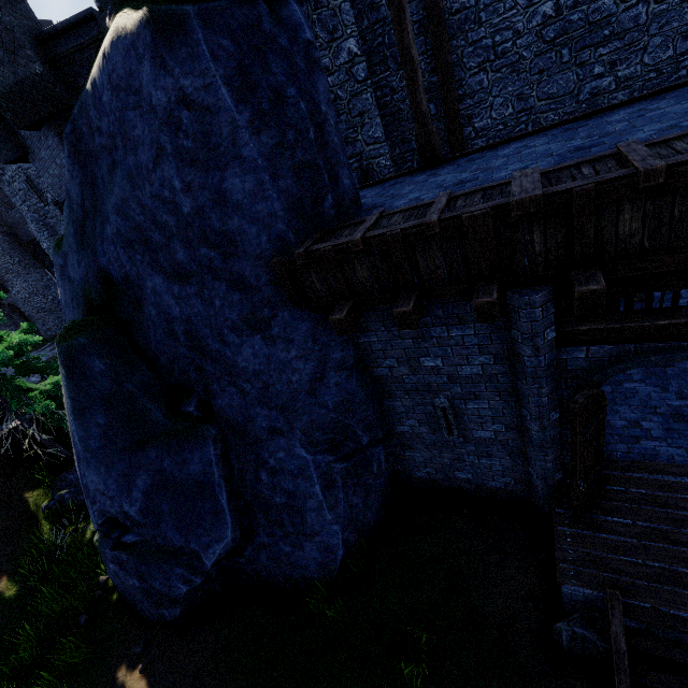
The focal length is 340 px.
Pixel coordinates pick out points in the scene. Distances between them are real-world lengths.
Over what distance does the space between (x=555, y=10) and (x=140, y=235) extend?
9.80 meters

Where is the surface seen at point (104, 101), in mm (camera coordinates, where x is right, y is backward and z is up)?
(-4131, -5941, 4187)

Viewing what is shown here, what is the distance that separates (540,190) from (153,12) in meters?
5.94

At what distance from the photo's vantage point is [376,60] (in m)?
9.04

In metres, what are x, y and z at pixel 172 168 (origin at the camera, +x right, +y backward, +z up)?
(-2.72, -5.46, 2.79)

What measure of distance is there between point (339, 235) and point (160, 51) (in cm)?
376

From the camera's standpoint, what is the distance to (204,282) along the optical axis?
5.81m

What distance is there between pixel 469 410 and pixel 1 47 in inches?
444

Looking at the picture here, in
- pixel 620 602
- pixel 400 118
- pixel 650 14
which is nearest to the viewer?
pixel 620 602

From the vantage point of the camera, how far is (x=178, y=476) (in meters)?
6.50

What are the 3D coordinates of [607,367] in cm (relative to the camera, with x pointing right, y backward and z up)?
(338, -440, -30)

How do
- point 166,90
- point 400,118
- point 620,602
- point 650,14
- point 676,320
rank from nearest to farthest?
1. point 676,320
2. point 620,602
3. point 166,90
4. point 650,14
5. point 400,118

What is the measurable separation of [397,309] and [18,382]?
12.6 m

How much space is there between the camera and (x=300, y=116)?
5.41 metres

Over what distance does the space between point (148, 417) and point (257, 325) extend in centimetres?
285

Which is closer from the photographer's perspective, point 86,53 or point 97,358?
point 97,358

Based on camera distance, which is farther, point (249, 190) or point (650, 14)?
point (650, 14)

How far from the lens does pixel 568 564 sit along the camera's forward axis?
16.6 feet

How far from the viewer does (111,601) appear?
27.8 feet

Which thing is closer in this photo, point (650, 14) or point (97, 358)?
point (97, 358)

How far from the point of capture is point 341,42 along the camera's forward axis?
25.9ft

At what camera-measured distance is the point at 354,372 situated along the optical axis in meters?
5.95

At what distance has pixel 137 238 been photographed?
20.6 ft
